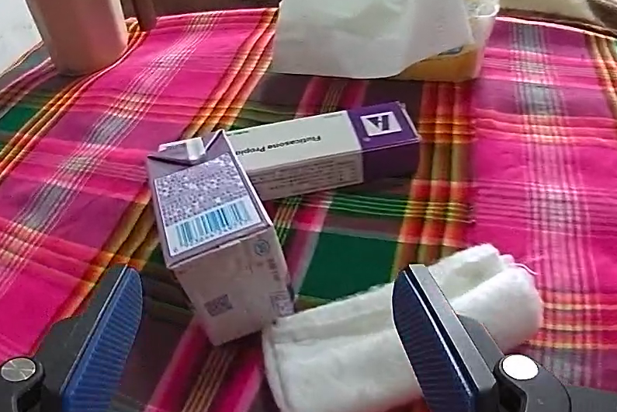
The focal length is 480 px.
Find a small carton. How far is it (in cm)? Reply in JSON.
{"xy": [219, 240], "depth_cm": 15.2}
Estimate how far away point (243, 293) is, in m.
0.164
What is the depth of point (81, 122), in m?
0.329
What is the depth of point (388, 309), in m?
0.161
